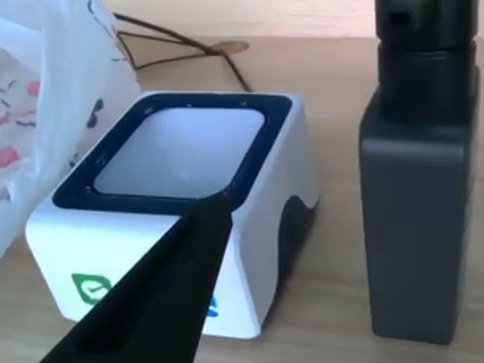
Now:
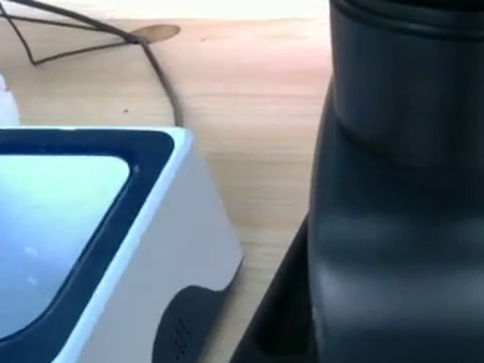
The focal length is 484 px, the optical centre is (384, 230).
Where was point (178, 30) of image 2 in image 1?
[247, 45]
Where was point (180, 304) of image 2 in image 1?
[291, 205]
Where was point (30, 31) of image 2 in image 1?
[131, 44]
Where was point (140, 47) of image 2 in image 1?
[222, 57]
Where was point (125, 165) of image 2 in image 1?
[261, 114]
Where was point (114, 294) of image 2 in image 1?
[267, 180]
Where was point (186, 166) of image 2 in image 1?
[299, 118]
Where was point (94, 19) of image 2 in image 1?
[183, 36]
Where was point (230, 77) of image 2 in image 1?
[296, 81]
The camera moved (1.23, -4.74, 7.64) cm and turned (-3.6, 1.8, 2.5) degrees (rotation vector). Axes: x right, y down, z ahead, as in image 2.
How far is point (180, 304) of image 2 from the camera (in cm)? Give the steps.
Same point in image 1: (291, 205)
Lens distortion: small
Corrected for the turn = (291, 205) rotated by (3.6, -1.8, -2.5) degrees = (273, 179)
Parallax in y = 179 − 304 = -125 px
Pixels from centre = 179 − 230 = -51 px
Depth = (focal length × move down − pixels from centre × move ahead) / parallax = (484 × (-4.74) − (-51) × 7.64) / (-125) = (-2294.16 − (-389.64)) / (-125) = -1904.52 / (-125) = 15.2 cm
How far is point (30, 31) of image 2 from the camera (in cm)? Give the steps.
Same point in image 1: (131, 44)
Lens distortion: small
Corrected for the turn = (131, 44) rotated by (3.6, -1.8, -2.5) degrees = (95, 17)
Parallax in x = 95 − 30 = 65 px
Pixels from centre = 95 − 384 = -289 px
Depth = (focal length × move right − pixels from centre × move ahead) / parallax = (484 × 1.23 − (-289) × 7.64) / 65 = (595.32 − (-2207.96)) / 65 = 2803.28 / 65 = 43.1 cm
